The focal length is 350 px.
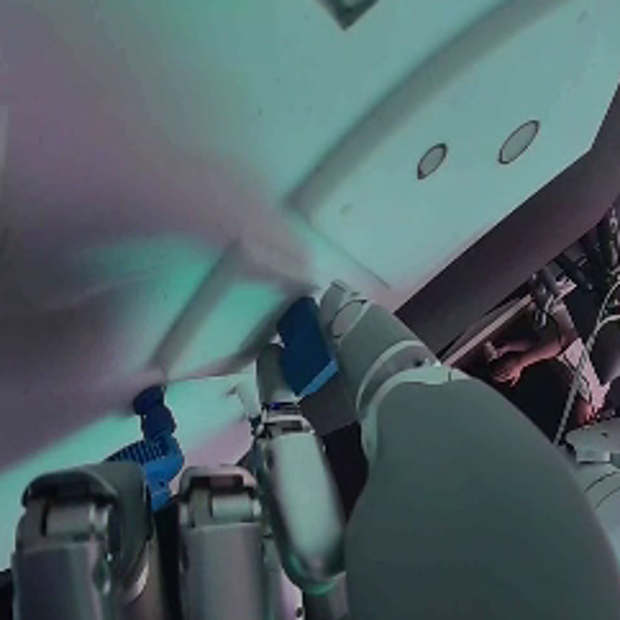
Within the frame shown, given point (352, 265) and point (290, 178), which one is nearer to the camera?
point (290, 178)

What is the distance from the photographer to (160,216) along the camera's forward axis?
0.263 feet

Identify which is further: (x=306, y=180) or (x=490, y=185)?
(x=490, y=185)

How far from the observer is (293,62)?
70mm

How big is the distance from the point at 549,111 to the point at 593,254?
0.700 meters

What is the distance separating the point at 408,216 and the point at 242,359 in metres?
0.082

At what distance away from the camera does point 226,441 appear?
25.1 cm

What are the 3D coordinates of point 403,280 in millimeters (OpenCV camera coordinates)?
(51, -14, 188)

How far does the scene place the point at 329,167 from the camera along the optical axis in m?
0.099

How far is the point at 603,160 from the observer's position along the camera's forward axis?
0.235 metres

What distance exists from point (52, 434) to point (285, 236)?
0.099 m

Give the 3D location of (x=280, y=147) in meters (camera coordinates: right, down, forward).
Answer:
(-0.008, -0.033, 0.087)

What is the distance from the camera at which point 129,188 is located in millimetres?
69

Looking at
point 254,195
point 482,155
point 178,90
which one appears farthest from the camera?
point 482,155

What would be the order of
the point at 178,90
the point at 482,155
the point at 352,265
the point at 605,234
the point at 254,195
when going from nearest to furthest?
the point at 178,90 → the point at 254,195 → the point at 482,155 → the point at 352,265 → the point at 605,234

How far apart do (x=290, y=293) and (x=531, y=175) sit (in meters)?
0.143

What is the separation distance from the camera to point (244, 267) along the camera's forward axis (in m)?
0.105

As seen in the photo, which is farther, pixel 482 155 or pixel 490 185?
pixel 490 185

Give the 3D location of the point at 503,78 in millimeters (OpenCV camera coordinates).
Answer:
(55, -61, 91)

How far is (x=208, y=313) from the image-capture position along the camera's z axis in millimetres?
110

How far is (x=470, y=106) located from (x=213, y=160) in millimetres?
75

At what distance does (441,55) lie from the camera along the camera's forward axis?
8.5cm

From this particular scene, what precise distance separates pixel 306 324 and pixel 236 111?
7.2 centimetres
